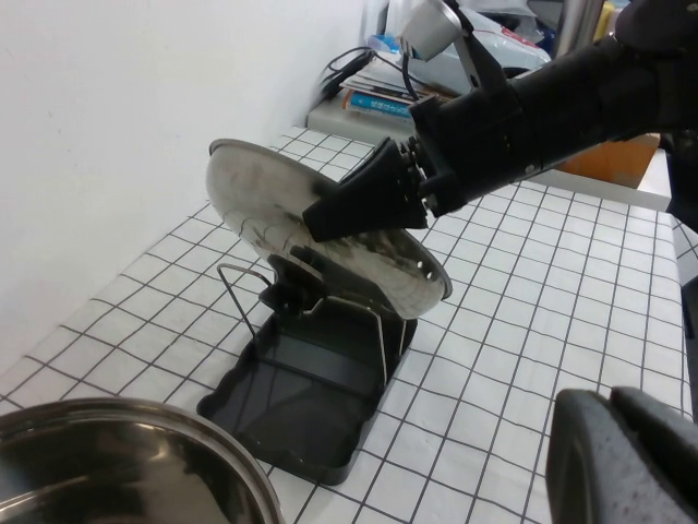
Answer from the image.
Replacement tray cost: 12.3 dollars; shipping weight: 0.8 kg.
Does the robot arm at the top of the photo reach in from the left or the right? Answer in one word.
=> Right
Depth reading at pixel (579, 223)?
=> From the viewpoint of this photo, pixel (579, 223) is 35.4 inches away.
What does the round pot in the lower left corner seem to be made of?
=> It seems to be made of shiny metal.
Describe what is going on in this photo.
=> A mostly black robot arm reaches in from the upper right to a tilted round lid above a black tray with wire supports. A round pot sits in the lower left corner on a white surface with a black grid pattern. Papers and other clutter are in the background by a white wall.
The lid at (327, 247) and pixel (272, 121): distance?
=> Measured point to point, the lid at (327, 247) and pixel (272, 121) are 23.9 inches apart.
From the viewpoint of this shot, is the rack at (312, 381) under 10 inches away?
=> no
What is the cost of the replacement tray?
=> 12.3 dollars
